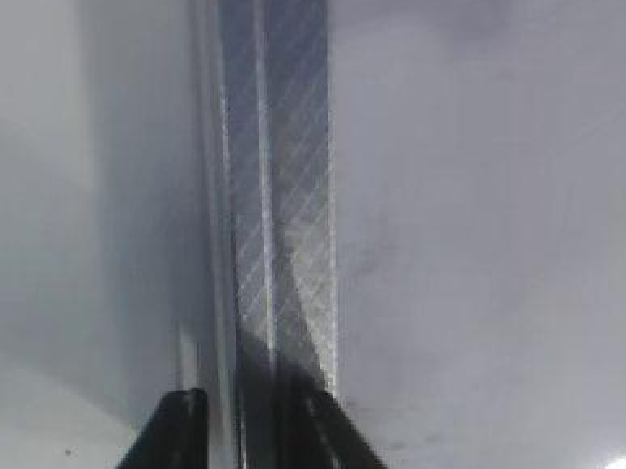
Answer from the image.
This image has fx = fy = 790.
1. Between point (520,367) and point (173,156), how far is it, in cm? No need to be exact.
7 cm
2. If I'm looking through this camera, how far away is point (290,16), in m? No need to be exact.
0.11 m
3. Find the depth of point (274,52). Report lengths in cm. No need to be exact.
11 cm
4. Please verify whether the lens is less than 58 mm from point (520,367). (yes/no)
No
